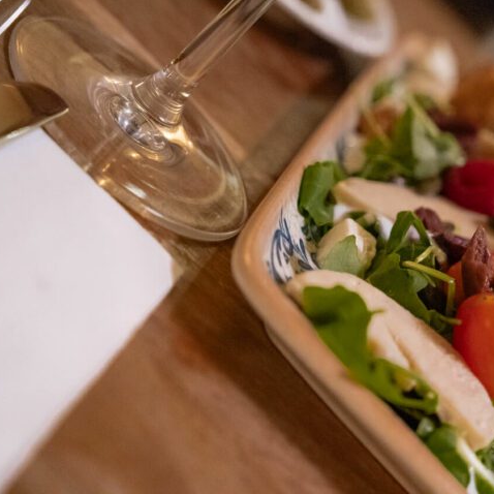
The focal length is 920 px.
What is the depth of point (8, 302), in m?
0.210
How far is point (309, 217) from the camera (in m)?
0.269
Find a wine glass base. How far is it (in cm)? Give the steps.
Location: (125, 139)
Opposite edges: (20, 23), (235, 234)
Apparent size = √((235 - 20)² + (234 - 23)²) = 301 px
Actual size ≈ 8.3 cm
Depth = focal length × actual size / apparent size = 920 × 8.3 / 301 = 25.4 cm
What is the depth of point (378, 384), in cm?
22.0
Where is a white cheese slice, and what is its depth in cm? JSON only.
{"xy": [418, 357], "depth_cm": 23.2}
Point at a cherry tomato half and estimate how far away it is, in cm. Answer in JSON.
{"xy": [483, 341], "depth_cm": 24.2}
